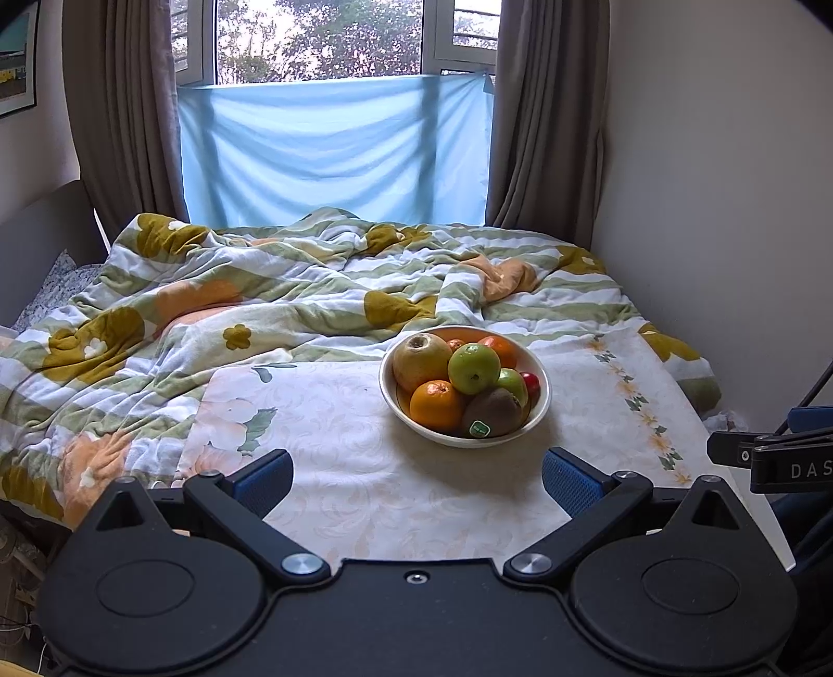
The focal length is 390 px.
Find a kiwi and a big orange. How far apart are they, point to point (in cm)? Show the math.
Kiwi: pixel (495, 412), depth ≈ 35.9 cm
Big orange: pixel (438, 405), depth ≈ 38.0 cm
Offset across the image ≈ 5.4 cm
Depth offset = 38.0 − 35.9 = 2.1 cm
Straight-line distance = √(offset across the image² + depth offset²) = √(5.4² + 2.1²) = 5.8 cm
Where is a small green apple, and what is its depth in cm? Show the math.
Location: (472, 365)
Opposite edges: (450, 380), (498, 355)
Apparent size = √((498 − 450)² + (380 − 355)²) = 54 px
Real size ≈ 5.4 cm
Distance = focal length × real size ÷ apparent size = 390 × 5.4 ÷ 54 = 39.0 cm
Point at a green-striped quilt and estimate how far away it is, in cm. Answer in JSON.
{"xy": [102, 386], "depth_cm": 67.2}
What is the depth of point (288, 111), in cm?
122.1
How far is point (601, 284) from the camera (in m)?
1.046
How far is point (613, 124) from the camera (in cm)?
109.8
